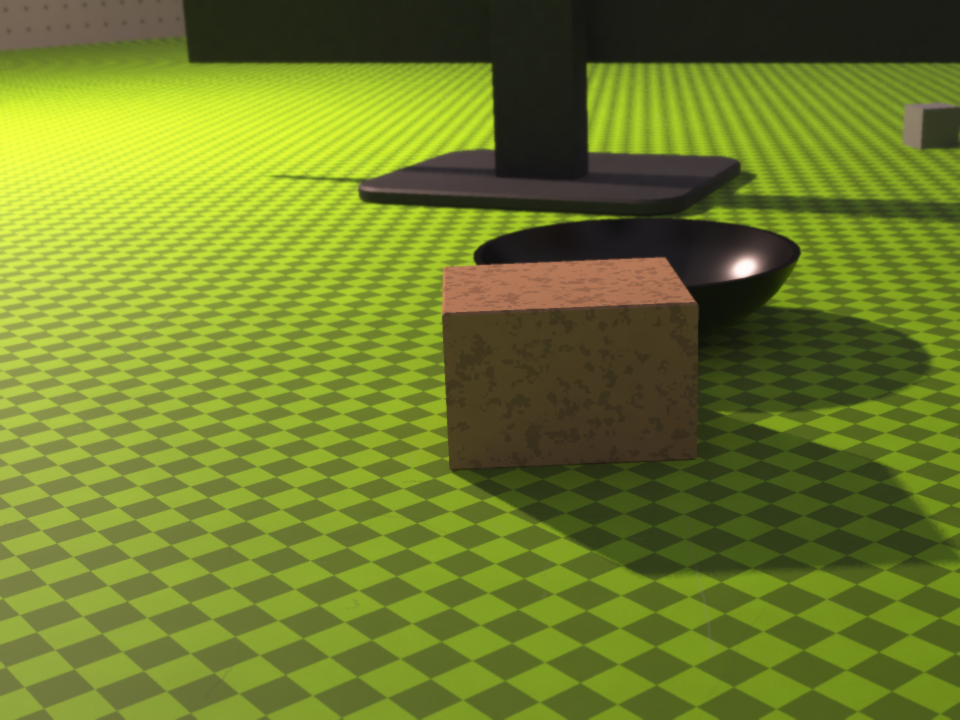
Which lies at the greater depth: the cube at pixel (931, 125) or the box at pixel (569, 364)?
Between the box at pixel (569, 364) and the cube at pixel (931, 125), the one that lies farther from the camera is the cube.
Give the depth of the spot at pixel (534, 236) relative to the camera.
The spot at pixel (534, 236) appears at a camera distance of 59.4 centimetres.
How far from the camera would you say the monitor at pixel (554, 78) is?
Looking through the camera, the monitor at pixel (554, 78) is about 83.1 centimetres away.
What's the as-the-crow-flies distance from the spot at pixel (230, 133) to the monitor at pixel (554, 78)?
The real-world distance between the spot at pixel (230, 133) and the monitor at pixel (554, 78) is approximately 46.9 centimetres.
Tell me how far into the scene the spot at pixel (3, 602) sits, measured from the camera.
The distance from the camera to the spot at pixel (3, 602) is 34.0 centimetres.
